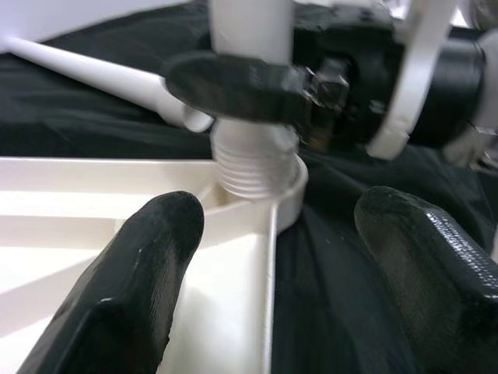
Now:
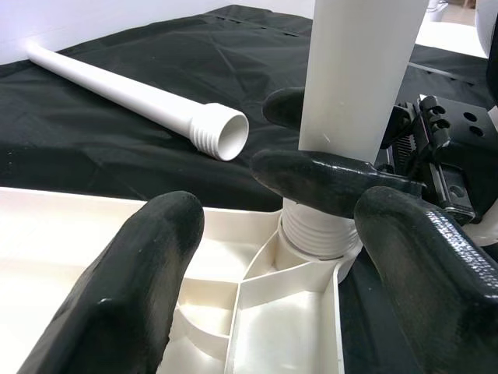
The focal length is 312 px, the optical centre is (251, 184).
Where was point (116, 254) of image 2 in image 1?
on the gripper
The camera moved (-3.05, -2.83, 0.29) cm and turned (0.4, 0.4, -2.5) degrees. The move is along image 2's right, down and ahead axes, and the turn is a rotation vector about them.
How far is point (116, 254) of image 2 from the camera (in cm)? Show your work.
Match in image 1: it moves with the camera, so can't triangulate
Depth by eye ~ 6.2 cm
